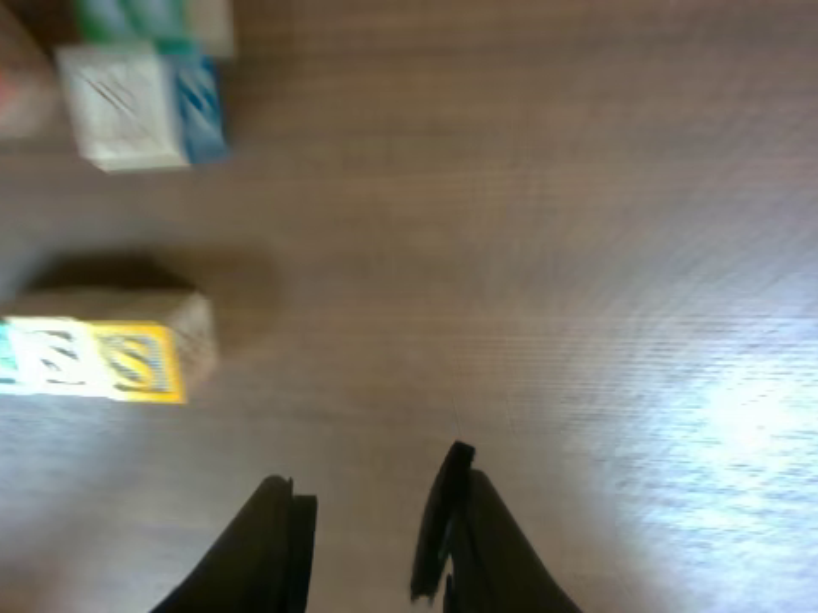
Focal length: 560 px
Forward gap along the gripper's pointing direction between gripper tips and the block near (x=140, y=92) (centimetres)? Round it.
10

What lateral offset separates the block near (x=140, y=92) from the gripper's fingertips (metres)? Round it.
0.06 to the left

